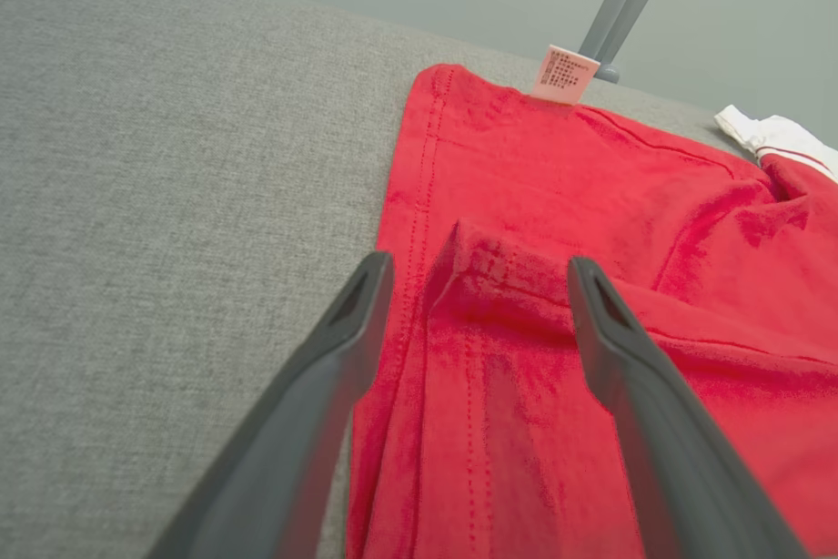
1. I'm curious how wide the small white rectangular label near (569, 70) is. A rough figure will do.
2 centimeters
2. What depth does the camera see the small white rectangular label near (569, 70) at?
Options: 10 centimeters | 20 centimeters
20 centimeters
